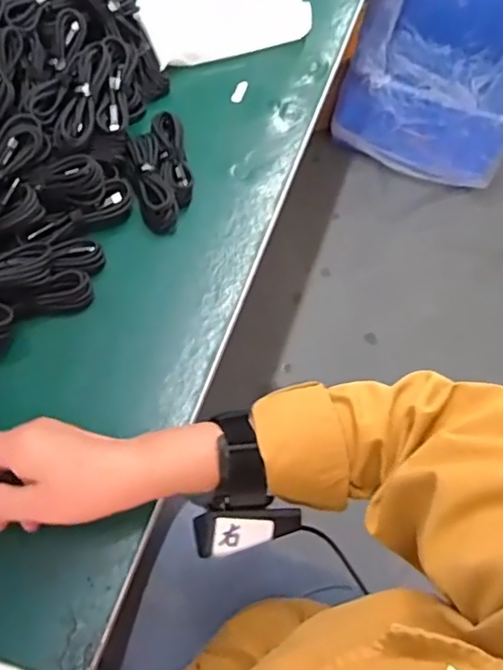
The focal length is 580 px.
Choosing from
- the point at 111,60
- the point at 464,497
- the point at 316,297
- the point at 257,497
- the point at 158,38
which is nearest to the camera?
the point at 464,497

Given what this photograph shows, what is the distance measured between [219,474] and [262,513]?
1.68 inches

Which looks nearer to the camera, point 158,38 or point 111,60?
point 111,60

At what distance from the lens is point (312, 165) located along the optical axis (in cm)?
147.1

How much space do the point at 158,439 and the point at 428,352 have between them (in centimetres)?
111.1

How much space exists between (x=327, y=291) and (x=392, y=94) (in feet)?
1.550

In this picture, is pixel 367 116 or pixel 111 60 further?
pixel 367 116

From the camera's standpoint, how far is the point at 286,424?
38.9 centimetres

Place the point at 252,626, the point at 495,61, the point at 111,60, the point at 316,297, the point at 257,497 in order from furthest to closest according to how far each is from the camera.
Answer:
1. the point at 495,61
2. the point at 316,297
3. the point at 111,60
4. the point at 252,626
5. the point at 257,497

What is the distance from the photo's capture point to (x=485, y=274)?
1.494m

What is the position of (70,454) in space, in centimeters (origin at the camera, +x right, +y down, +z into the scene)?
(-11.4, 7.5, 35.8)

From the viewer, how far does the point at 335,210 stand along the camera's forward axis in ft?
4.898

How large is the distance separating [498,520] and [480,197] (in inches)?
56.67

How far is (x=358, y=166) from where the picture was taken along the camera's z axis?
155.5 cm

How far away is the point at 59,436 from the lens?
367mm

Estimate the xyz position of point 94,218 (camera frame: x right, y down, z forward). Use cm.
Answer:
(-14.5, -10.8, 52.9)

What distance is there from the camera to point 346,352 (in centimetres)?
136.6

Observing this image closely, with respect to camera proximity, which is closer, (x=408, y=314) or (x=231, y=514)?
(x=231, y=514)

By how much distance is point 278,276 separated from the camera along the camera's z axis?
1.514 metres

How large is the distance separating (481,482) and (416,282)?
1232mm

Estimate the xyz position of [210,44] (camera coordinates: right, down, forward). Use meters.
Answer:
(-0.046, -0.319, 0.636)

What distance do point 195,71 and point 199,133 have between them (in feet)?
0.283

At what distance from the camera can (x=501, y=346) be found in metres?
1.411
